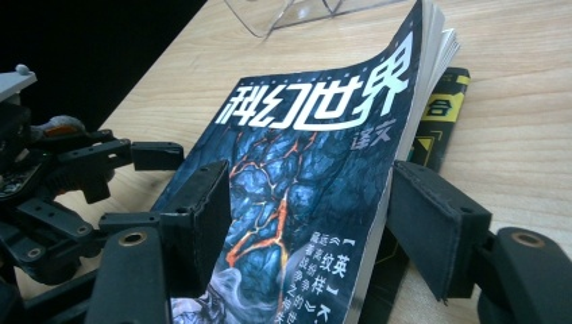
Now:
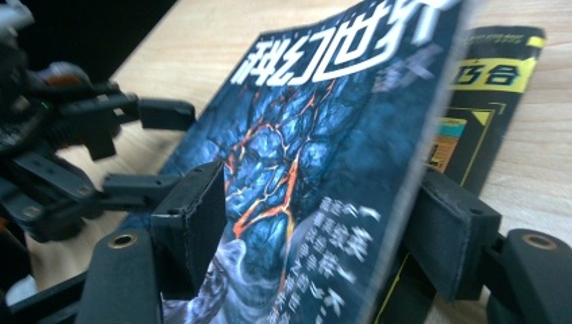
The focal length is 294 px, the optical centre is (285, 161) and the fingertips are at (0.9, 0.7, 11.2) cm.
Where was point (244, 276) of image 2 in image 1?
[242, 300]
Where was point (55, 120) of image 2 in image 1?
[55, 168]
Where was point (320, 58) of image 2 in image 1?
[299, 109]
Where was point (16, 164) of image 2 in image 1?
[19, 210]
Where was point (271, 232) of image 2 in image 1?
[266, 262]
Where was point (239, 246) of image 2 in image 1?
[234, 274]
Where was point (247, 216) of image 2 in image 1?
[239, 247]
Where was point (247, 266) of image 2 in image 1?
[244, 292]
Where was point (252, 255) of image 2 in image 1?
[249, 282]
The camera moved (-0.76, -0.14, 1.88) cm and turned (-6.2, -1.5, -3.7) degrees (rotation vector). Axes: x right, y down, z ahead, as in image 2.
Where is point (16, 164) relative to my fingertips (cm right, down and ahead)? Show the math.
Same point in image 1: (19, 210)
Lens distortion: small
Without the rotation = (19, 210) rotated by (6.2, 1.5, 3.7) degrees = (33, 161)
Parallax in x = 33 - 16 = 17 px
Pixels from centre = 33 - 285 = -252 px
Depth = (focal length * move right - pixels from centre * move ahead) / parallax = (294 * (-0.76) - (-252) * 1.88) / 17 = (-223.44 - (-473.76)) / 17 = 250.32 / 17 = 14.7 cm
Right of the camera = (x - centre x) * depth / focal length = (16 - 285) * 14.7 / 294 = -13.4 cm
Down from the camera = (y - centre y) * depth / focal length = (164 - 161) * 14.7 / 294 = 0.1 cm
From the fingertips = (right, down, depth) - fingertips = (-13.4, 0.1, 14.7) - (0.9, 0.7, 11.2) = (-14.3, -0.6, 3.5) cm
Between the fingers? no
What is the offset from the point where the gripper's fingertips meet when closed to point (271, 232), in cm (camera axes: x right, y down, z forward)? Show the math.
Same point in image 1: (266, 262)
Lens distortion: small
Without the rotation = (266, 262) rotated by (6.2, 1.5, 3.7) degrees = (269, 226)
Parallax in y = 226 - 232 = -6 px, too small to triangulate
Depth by eye: about 12.5 cm
Right of the camera = (x - centre x) * depth / focal length = (271 - 285) * 12.5 / 294 = -0.6 cm
Down from the camera = (y - centre y) * depth / focal length = (232 - 161) * 12.5 / 294 = 3.0 cm
From the fingertips = (right, down, depth) - fingertips = (-0.6, 3.0, 12.5) - (0.9, 0.7, 11.2) = (-1.5, 2.3, 1.3) cm
Between the fingers? no
